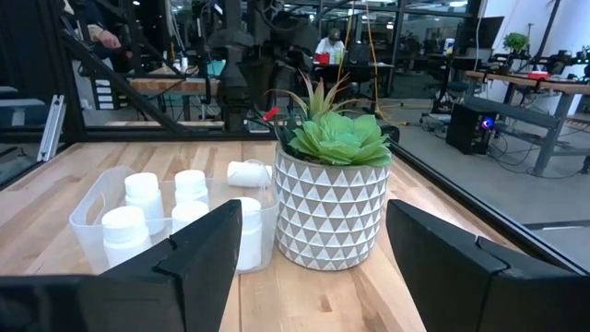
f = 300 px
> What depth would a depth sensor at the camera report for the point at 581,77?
Its depth is about 284.1 centimeters.
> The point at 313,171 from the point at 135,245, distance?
18.7 centimeters
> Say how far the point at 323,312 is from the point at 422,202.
roughly 29.1 centimeters
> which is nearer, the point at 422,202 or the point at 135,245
Closer: the point at 135,245
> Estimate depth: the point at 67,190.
I'd say 47.9 centimeters.
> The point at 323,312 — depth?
29.0 centimeters, roughly.
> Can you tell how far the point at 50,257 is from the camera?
That's 33.7 centimeters.
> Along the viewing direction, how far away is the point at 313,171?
About 29.6 centimeters from the camera.
